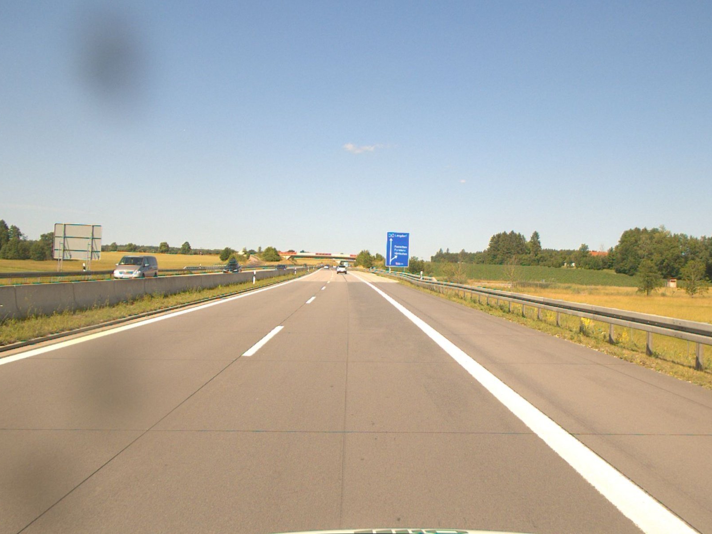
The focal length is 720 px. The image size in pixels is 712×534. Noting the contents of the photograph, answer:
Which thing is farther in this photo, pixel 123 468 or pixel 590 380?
pixel 590 380

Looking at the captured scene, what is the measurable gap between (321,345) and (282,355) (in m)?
1.60

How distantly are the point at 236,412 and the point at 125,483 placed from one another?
8.17 feet

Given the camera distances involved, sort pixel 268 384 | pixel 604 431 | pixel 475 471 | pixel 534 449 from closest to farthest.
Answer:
pixel 475 471, pixel 534 449, pixel 604 431, pixel 268 384

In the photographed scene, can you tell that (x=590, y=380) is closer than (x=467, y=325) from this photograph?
Yes

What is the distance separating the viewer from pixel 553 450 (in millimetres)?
6335

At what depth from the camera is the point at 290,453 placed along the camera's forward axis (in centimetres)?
604

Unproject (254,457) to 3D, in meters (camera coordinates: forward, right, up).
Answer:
(5.81, -0.82, -1.46)

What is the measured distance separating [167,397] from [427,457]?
3.74 metres

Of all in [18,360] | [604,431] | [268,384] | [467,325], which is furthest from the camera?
[467,325]

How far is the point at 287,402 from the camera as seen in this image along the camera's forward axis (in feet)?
26.5

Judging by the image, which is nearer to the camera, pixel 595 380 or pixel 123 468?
pixel 123 468

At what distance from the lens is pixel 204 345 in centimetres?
1384

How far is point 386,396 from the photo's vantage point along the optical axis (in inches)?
334

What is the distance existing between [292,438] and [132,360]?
19.5 ft

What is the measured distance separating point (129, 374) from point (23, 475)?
4.92 meters

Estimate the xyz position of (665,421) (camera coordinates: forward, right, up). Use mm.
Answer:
(7228, 3136, -1492)

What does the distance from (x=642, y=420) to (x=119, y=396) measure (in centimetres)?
576

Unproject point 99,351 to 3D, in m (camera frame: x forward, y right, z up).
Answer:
(12.74, -4.50, -1.42)

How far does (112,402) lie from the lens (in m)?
8.12

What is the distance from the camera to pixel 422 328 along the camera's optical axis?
18041mm

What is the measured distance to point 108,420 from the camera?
23.4 ft

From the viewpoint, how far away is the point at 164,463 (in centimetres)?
560
